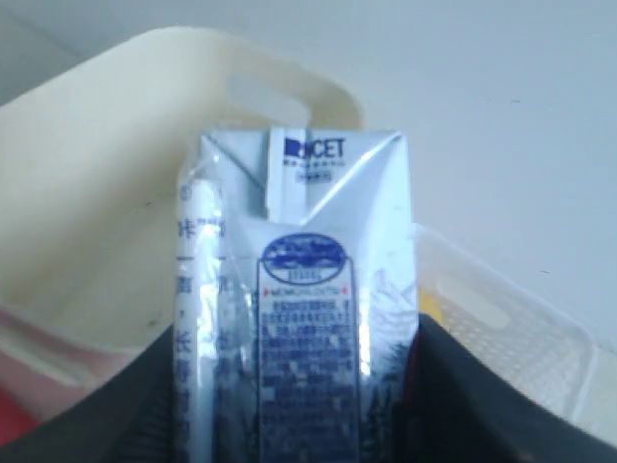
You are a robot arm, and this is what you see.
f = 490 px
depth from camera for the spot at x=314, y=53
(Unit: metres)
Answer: The depth is 0.402 metres.
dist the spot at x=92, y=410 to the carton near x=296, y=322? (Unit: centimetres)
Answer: I get 3.5 centimetres.
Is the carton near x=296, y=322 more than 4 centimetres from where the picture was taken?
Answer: Yep.
